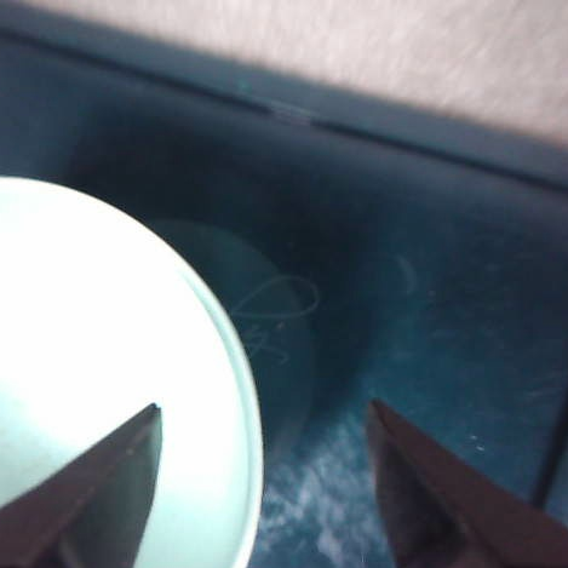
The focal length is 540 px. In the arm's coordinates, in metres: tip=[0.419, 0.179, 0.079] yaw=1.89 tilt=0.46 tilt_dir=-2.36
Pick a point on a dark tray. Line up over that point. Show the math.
Dark tray: pixel (425, 263)
Where the gripper would land: (265, 420)
Error right in the picture ≈ 0.038 m
Error up in the picture ≈ 0.039 m
Picture right, in the arm's axes = (cos(yaw), sin(yaw)) = (cos(1.89), sin(1.89)) = (-0.314, 0.949)
Picture up, in the arm's axes = (-sin(yaw), cos(yaw)) = (-0.949, -0.314)
Move = error right · picture right + error up · picture up = 0.038 · (-0.314, 0.949) + 0.039 · (-0.949, -0.314) = (-0.049, 0.024) m
New position = tip + move = (0.419, 0.179) + (-0.049, 0.024) = (0.370, 0.203) m
Length of the move = √((-0.049)² + 0.024²) = 0.055 m
Lined up before the move (within 0.02 m)? 0.055 ≥ 0.02, so no
